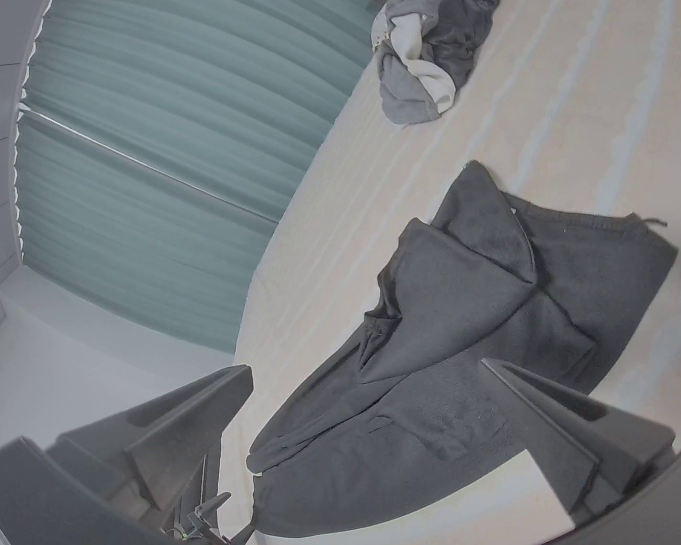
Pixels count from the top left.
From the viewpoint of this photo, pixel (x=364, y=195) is 431 mm away.
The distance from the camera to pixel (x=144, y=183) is 1356 mm.
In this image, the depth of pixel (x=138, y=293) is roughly 1783 mm.
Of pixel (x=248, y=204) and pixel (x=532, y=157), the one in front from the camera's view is pixel (x=532, y=157).
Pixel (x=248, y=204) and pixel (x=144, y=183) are 758 mm apart.
